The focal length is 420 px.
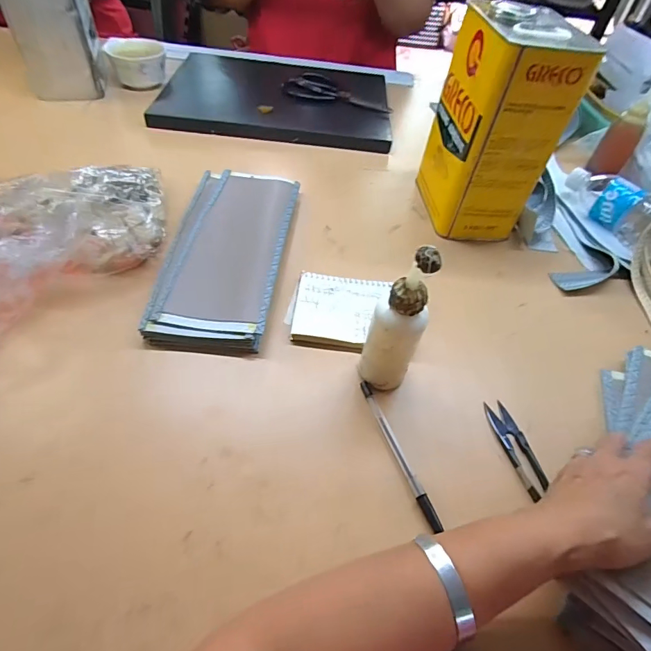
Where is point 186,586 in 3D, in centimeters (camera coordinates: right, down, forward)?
(-9.6, 17.9, 28.6)

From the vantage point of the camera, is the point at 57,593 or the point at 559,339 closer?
the point at 57,593

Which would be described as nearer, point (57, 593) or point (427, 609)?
point (427, 609)

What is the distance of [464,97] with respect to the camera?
485mm

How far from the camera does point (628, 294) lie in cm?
51.9

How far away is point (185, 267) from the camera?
0.456m

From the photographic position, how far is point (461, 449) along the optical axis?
373 mm

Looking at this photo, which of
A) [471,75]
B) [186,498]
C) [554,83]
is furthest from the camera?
[471,75]

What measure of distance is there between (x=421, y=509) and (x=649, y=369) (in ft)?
0.921

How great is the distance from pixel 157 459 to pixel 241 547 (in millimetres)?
102

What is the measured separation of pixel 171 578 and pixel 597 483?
0.294m

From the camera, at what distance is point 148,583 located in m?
0.285

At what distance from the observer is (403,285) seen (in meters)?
0.322

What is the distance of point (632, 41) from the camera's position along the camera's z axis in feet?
2.296

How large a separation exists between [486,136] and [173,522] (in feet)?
1.579

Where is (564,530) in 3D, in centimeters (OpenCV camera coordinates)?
(13.9, 11.9, 24.2)

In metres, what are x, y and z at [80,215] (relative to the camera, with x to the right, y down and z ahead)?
(-0.251, -0.113, 0.425)

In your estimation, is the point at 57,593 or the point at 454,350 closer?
the point at 57,593

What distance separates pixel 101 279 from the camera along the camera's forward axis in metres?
0.452

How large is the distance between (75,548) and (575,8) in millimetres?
2425

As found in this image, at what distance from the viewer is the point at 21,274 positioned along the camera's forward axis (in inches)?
15.90

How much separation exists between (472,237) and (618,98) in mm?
489

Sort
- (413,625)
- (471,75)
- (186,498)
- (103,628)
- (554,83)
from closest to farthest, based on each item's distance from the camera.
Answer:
(413,625) < (103,628) < (186,498) < (554,83) < (471,75)
